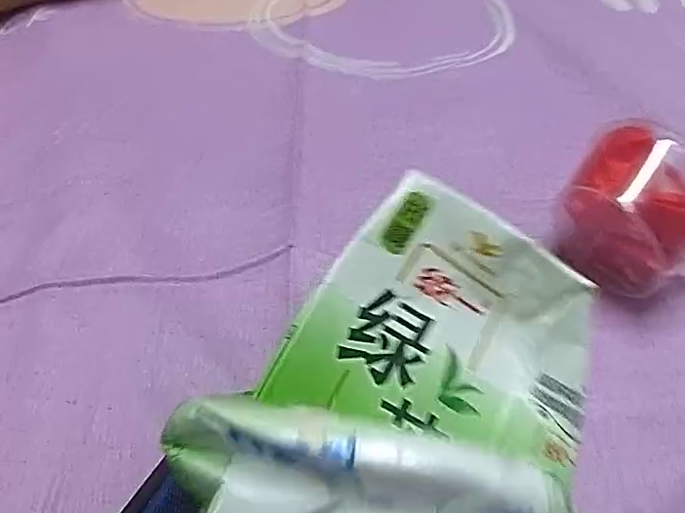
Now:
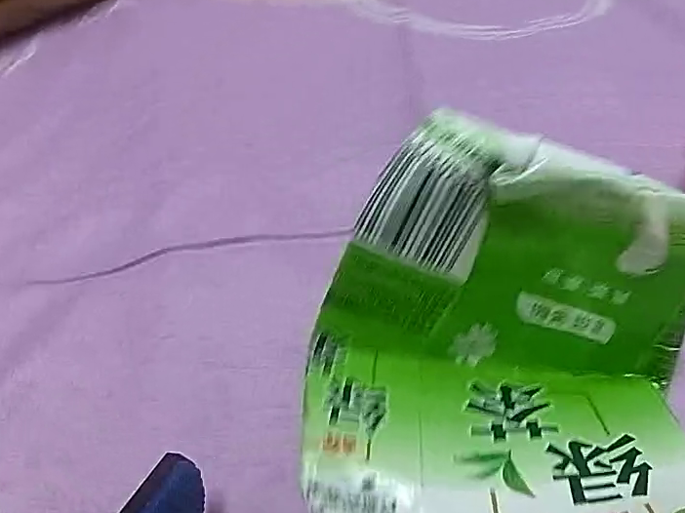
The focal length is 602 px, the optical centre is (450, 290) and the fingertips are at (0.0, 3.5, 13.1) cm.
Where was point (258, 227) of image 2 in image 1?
[133, 266]
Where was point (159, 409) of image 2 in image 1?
[32, 441]
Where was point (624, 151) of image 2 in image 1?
[497, 203]
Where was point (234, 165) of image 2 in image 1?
[120, 199]
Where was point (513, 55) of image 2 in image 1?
[402, 94]
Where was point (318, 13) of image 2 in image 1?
[221, 39]
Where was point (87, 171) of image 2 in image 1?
out of view
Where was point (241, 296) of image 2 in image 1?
[111, 336]
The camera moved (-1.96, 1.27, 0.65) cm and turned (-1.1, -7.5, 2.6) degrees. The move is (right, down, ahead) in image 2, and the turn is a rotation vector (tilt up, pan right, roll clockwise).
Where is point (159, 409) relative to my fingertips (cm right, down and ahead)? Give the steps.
Same point in image 1: (32, 441)
Lens distortion: too large to triangulate
Estimated depth ≈ 13.8 cm
Right of the camera ≈ -7.4 cm
Down from the camera ≈ 3.0 cm
Offset = (right, down, depth) - fingertips = (-7.4, 3.0, 13.8) - (0.0, 3.5, 13.1) = (-7.4, -0.5, 0.7) cm
Between the fingers? no
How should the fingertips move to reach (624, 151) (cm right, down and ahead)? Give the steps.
Same point in image 1: (497, 203)
Lens distortion: too large to triangulate
Estimated depth ≈ 20.7 cm
Right of the camera ≈ 6.3 cm
Down from the camera ≈ -5.0 cm
Offset = (right, down, depth) - fingertips = (6.3, -5.0, 20.7) - (0.0, 3.5, 13.1) = (6.3, -8.5, 7.6) cm
Between the fingers? no
